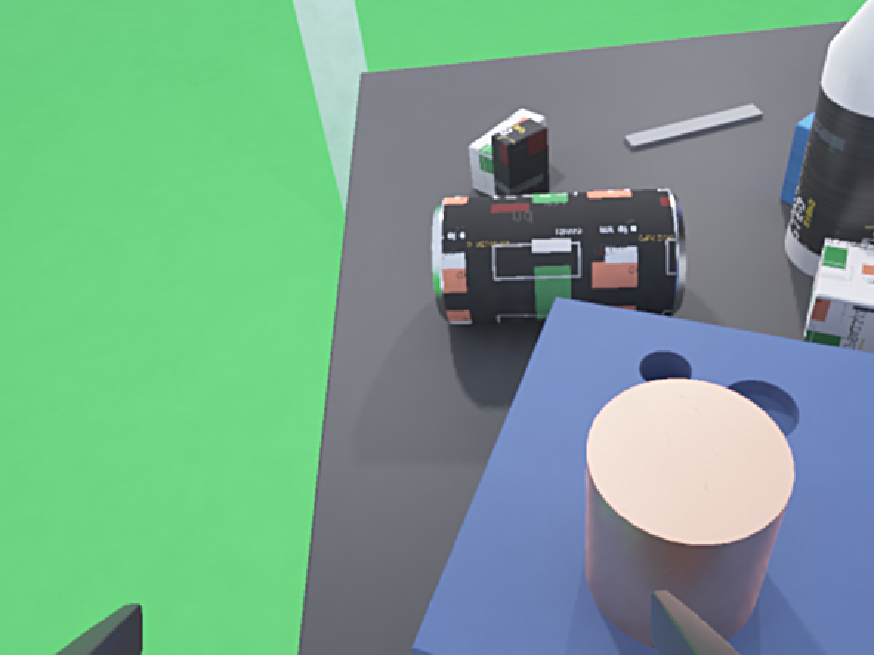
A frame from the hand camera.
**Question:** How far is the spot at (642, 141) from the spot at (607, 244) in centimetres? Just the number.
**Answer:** 18.6

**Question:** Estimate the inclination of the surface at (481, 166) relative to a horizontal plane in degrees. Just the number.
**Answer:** 90

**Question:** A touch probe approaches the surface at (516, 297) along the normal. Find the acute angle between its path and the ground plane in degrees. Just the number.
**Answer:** 4

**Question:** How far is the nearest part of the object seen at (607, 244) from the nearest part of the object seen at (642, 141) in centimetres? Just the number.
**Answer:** 11.7

